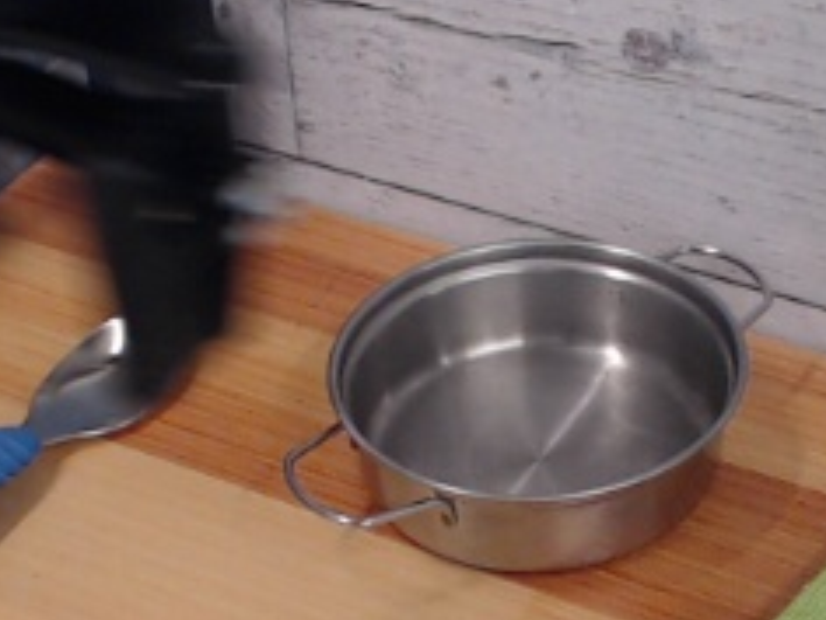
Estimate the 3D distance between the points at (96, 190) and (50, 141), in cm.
2.2
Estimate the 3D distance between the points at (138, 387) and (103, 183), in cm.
4.2
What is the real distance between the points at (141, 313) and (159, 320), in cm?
0.3
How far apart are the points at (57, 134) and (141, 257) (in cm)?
2.7
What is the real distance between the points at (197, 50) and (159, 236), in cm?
2.8
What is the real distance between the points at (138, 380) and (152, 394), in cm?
0.3
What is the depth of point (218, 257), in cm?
35.1
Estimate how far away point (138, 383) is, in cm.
35.0
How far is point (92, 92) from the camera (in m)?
0.334
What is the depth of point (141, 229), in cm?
32.0
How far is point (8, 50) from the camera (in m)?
0.342
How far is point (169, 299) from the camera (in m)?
0.331
